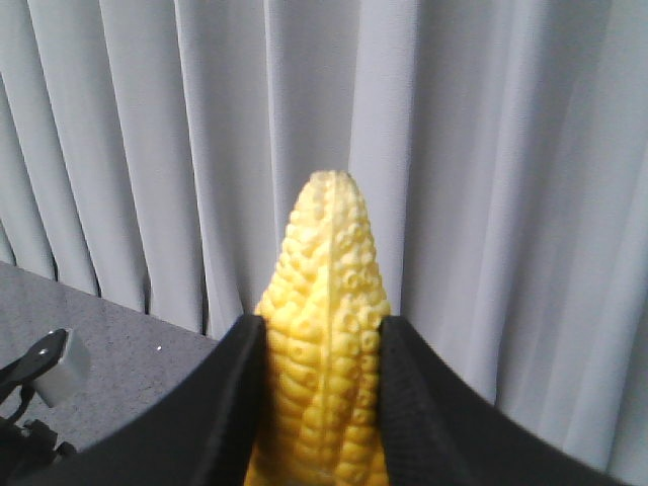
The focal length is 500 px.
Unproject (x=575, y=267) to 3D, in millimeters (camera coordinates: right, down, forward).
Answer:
(265, 43, 538)

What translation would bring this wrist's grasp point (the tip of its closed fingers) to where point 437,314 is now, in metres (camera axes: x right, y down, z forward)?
(0.142, 0.080, 0.514)

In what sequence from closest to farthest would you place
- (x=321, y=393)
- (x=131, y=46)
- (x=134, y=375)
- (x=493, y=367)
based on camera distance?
(x=321, y=393), (x=493, y=367), (x=131, y=46), (x=134, y=375)

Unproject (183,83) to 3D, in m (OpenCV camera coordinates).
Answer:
(-0.183, -0.186, 0.651)

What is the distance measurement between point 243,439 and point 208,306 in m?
0.814

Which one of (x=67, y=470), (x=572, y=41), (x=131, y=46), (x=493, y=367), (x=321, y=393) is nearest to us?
(x=67, y=470)

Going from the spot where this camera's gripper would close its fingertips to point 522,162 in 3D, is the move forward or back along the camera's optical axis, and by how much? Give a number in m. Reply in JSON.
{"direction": "forward", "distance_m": 0.373}

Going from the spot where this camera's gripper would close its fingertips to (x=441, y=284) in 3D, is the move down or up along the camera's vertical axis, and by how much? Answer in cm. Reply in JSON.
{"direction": "down", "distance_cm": 4.0}

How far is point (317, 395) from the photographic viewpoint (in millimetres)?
97

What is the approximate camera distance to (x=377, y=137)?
0.563 metres

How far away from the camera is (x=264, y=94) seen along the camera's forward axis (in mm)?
653

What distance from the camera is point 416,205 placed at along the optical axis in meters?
0.579

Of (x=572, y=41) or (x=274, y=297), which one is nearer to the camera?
(x=274, y=297)

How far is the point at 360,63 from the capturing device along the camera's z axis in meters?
0.553

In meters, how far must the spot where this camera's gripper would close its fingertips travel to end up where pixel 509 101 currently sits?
0.430

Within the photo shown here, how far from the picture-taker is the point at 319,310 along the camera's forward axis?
10.1cm

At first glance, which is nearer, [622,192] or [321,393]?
[321,393]

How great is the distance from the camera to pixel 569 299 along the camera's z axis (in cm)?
55.3

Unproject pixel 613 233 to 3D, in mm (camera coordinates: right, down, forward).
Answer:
(283, 6, 500)

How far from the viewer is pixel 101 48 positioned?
0.742 m

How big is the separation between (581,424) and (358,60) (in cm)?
48.6

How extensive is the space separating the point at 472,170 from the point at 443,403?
0.495 meters

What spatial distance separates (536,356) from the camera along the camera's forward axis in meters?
0.593

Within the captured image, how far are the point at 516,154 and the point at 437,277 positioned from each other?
189 mm

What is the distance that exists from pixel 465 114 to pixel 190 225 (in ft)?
1.522

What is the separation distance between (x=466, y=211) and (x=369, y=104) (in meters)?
0.162

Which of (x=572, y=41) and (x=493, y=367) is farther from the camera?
(x=493, y=367)
